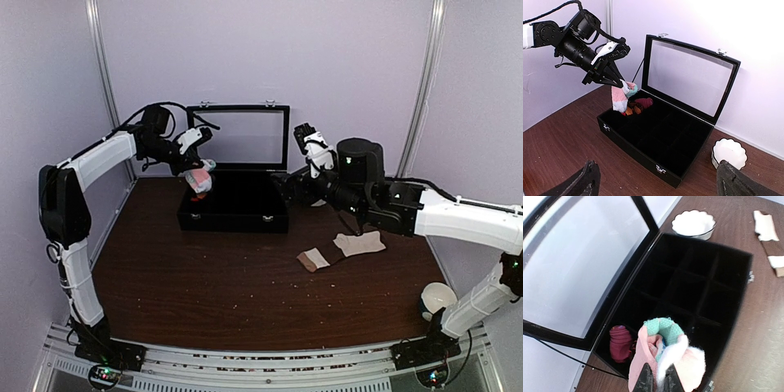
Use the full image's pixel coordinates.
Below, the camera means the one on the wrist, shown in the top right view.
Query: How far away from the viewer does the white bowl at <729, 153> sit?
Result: 43.5 centimetres.
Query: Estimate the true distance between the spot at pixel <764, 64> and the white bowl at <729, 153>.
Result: 33.9 centimetres.
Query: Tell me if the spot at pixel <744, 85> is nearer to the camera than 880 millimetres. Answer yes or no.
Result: Yes.
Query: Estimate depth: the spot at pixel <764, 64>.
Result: 35.6 centimetres.
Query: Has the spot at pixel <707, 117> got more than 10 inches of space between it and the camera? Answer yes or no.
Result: Yes.
